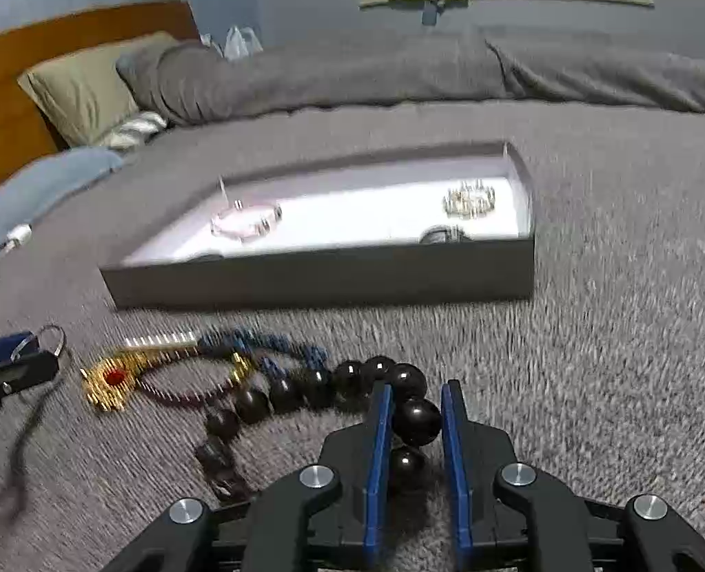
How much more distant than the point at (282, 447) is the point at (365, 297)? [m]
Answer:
by 0.072 m
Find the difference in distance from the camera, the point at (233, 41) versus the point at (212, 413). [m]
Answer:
The point at (233, 41) is farther by 1.803 m.
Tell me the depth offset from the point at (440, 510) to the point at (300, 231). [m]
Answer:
Roughly 0.216 m farther from the camera.
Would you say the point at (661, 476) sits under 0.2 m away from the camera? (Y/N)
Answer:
Y
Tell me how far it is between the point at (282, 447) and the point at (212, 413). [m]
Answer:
approx 0.033 m
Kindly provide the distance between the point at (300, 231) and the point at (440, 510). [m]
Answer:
Estimated: 0.255 m.
